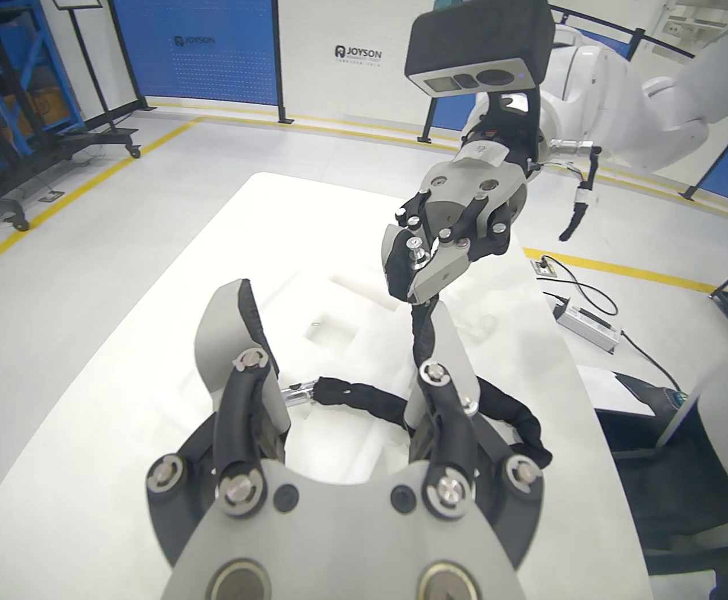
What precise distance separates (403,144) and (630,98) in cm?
276.9

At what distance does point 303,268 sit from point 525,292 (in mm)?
380

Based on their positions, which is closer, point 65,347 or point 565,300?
point 65,347

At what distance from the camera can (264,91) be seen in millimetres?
2586

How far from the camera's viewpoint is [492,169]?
200 millimetres

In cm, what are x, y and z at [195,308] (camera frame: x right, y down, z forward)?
(-21.5, 1.0, 33.4)

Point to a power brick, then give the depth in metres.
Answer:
(588, 328), 1.247 metres

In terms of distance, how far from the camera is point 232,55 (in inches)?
93.34

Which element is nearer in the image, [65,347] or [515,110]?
[515,110]

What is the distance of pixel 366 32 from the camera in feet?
7.255

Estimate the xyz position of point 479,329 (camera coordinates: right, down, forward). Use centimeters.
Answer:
(16.8, 4.2, 40.3)

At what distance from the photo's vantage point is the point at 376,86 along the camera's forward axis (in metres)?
2.505

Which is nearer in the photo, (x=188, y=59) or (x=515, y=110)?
(x=515, y=110)

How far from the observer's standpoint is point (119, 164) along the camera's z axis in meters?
1.814

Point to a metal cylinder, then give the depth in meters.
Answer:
(297,393), 0.251 meters

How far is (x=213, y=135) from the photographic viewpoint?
2.343 m

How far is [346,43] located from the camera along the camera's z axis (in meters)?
2.278

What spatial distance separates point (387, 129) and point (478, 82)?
3.084 m

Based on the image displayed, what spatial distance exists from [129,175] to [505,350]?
2424 millimetres
